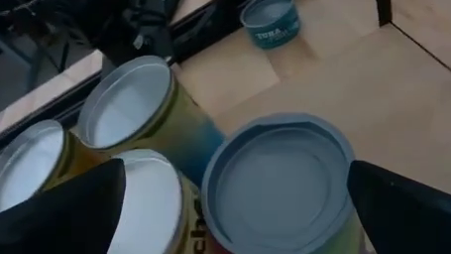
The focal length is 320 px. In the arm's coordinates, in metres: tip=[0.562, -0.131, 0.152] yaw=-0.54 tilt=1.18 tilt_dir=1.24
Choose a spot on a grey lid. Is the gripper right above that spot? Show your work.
Grey lid: at (279, 179)
Where the gripper would land: (270, 209)
Gap right in the picture ~ 0.005 m
Gap up in the picture ~ 0.011 m
Picture right, in the arm's axes = (cos(yaw), sin(yaw)) = (cos(-0.54), sin(-0.54)) = (0.858, -0.514)
Picture up, in the arm's axes = (-sin(yaw), cos(yaw)) = (0.514, 0.858)
Move = gap right * picture right + gap up * picture up = 0.005 * (0.858, -0.514) + 0.011 * (0.514, 0.858) = (0.010, 0.007) m
New position = tip + move = (0.562, -0.131) + (0.010, 0.007) = (0.572, -0.124) m
Length of the move = sqrt(0.010**2 + 0.007**2) = 0.012 m
Lined up (within 0.02 m)? 0.012 < 0.02, so yes
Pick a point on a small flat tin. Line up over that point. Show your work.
Small flat tin: at (273, 18)
Where the gripper would land: (270, 209)
Gap right in the picture ~ 0.010 m
Gap up in the picture ~ 0.275 m
Picture right, in the arm's axes = (cos(yaw), sin(yaw)) = (cos(-0.54), sin(-0.54)) = (0.858, -0.514)
Picture up, in the arm's axes = (-sin(yaw), cos(yaw)) = (0.514, 0.858)
Move = gap right * picture right + gap up * picture up = 0.010 * (0.858, -0.514) + 0.275 * (0.514, 0.858) = (0.150, 0.231) m
New position = tip + move = (0.562, -0.131) + (0.150, 0.231) = (0.712, 0.100) m
Length of the move = sqrt(0.150**2 + 0.231**2) = 0.275 m
Lined up before the move (within 0.02 m)? 0.275 >= 0.02, so no
